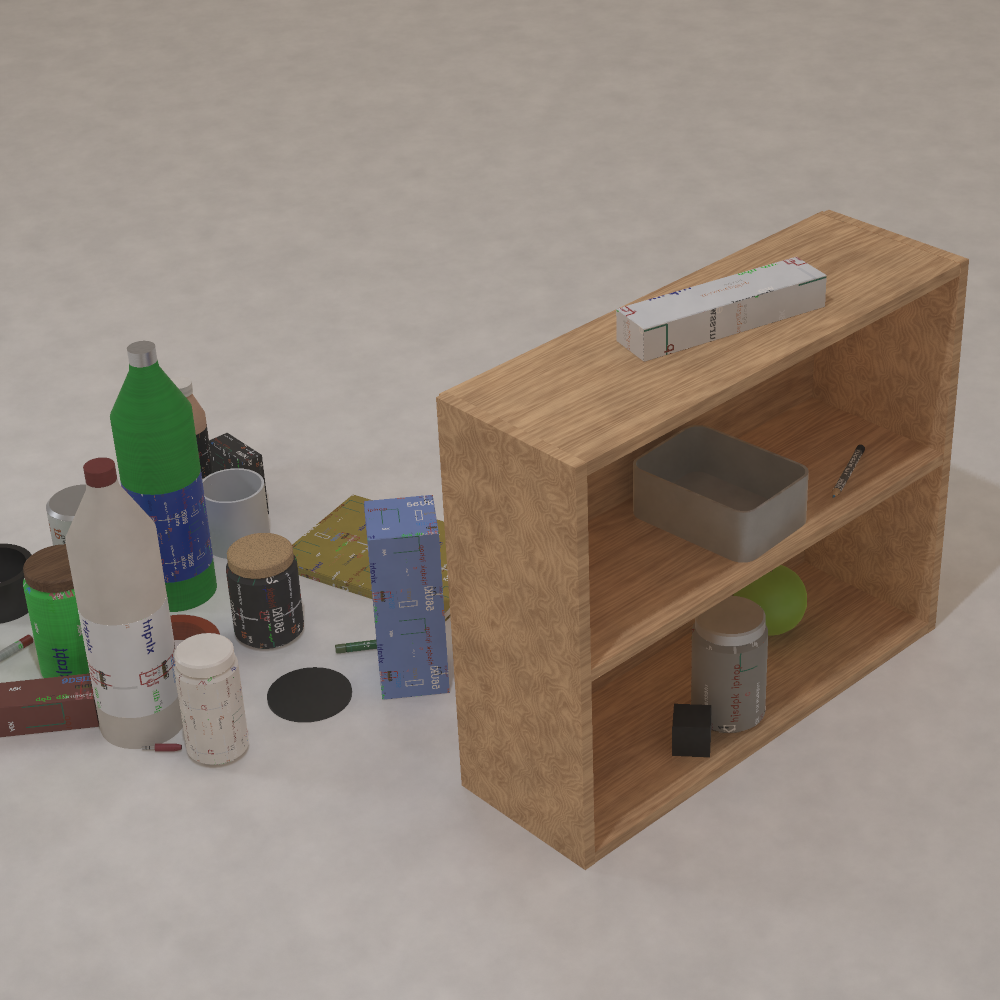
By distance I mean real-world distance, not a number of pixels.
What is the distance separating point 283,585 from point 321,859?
35.6cm

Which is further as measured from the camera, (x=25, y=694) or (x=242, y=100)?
(x=242, y=100)

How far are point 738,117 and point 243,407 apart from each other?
3.945 ft

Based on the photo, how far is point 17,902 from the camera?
6.104 ft

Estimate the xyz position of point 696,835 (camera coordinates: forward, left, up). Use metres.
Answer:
(1.900, -0.186, -0.317)

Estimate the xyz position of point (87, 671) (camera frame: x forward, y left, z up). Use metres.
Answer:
(2.123, 0.436, -0.181)

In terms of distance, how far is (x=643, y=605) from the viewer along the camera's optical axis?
183.3 centimetres

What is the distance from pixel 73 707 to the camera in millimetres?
2060

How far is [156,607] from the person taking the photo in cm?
197.7

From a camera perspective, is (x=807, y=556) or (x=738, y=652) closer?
(x=738, y=652)

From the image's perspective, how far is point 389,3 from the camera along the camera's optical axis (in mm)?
4005

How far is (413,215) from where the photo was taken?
3.132 metres

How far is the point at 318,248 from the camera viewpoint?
3.043 m

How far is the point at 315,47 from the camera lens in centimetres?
380.4

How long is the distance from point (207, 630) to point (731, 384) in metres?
0.715

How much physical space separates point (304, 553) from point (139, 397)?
301 millimetres

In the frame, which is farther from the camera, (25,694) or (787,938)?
(25,694)

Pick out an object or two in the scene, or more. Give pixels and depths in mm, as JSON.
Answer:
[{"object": "bin", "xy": [724, 482], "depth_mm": 2001}, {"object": "box", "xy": [407, 596], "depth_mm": 2030}]
